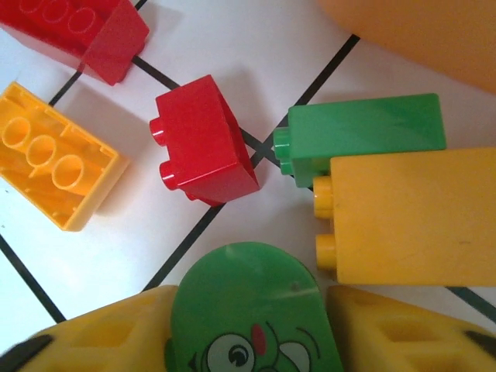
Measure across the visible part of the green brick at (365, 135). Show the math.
Real size ≈ 4.3 cm
Opposite edges: (275, 151), (443, 123)
Size in pixels = √((443 − 275)² + (151 − 123)²) = 170 px
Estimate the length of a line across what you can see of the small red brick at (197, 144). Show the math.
Real size ≈ 4.2 cm
Opposite edges: (177, 88), (219, 204)
Size in pixels = √((219 − 177)² + (204 − 88)²) = 123 px
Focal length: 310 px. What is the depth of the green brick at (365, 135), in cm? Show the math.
Depth = focal length × real size ÷ size in pixels = 310 × 4.3 ÷ 170 = 7.8 cm
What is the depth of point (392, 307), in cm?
7.3
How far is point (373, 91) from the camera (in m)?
0.113
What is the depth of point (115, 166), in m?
0.108
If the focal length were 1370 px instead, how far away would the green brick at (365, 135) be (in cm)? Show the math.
Depth = focal length × real size ÷ size in pixels = 1370 × 4.3 ÷ 170 = 34.7 cm
